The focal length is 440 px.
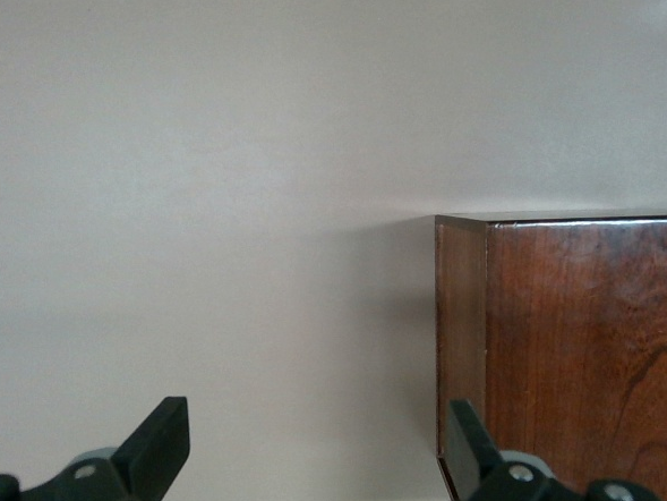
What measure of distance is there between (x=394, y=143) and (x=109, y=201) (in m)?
0.390

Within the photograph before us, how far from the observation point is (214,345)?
0.611 metres

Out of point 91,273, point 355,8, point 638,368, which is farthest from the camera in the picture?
point 91,273

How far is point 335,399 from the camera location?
2.015ft

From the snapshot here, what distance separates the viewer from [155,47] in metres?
0.575

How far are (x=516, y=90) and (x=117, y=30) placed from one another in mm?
526

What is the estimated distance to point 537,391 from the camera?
15.22 inches

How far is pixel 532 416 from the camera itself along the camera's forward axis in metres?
0.389

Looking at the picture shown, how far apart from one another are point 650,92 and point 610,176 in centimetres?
11.8

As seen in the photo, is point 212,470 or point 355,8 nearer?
point 355,8

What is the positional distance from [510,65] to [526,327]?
1.200 ft

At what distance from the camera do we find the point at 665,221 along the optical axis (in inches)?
14.60

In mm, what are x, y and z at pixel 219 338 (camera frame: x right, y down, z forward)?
(-158, 122, 610)

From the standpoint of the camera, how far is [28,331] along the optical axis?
61.4cm

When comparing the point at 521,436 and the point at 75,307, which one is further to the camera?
the point at 75,307

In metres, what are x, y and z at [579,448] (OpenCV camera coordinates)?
(0.225, 0.181, 0.391)

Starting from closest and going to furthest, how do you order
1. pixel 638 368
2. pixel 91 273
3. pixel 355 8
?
pixel 638 368 < pixel 355 8 < pixel 91 273

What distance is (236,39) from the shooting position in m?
0.572

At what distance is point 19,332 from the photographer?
614 mm

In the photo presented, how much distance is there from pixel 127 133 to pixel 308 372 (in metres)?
0.404

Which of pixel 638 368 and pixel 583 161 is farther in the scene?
pixel 583 161

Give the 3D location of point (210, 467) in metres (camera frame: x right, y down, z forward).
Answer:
(-0.177, 0.312, 0.627)

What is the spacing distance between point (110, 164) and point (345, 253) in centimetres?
33.6
